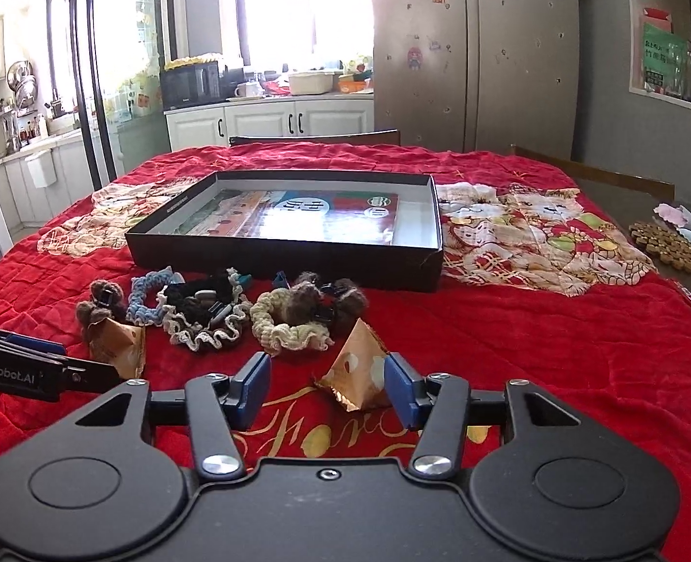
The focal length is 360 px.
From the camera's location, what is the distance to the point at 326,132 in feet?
6.09

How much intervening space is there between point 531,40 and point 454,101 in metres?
0.46

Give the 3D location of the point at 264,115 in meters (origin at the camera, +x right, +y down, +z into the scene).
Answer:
(-0.450, -0.936, 1.858)

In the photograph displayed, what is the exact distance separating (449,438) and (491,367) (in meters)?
0.18

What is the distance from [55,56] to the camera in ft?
7.17

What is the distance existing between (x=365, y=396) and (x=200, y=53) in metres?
2.68

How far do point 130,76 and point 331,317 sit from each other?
94.20 inches

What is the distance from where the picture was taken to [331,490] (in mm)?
51

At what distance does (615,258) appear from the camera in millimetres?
342

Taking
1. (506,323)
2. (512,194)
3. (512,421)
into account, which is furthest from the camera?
(512,194)

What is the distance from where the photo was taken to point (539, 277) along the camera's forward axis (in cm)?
31.8

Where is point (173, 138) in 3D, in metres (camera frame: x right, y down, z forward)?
(-1.113, -0.925, 2.032)

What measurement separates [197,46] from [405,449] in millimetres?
2728

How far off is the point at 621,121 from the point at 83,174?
3.18 meters

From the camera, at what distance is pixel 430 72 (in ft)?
4.22

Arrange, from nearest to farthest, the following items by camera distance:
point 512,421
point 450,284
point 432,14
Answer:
point 512,421
point 450,284
point 432,14

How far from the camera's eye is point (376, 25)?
3.975 ft

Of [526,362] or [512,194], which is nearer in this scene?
[526,362]

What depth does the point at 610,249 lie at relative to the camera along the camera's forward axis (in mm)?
353

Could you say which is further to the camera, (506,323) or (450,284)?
(450,284)

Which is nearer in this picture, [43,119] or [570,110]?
[570,110]

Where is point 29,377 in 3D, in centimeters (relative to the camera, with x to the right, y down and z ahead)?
(-14.6, 4.7, 11.5)

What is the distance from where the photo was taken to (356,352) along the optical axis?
0.650 feet
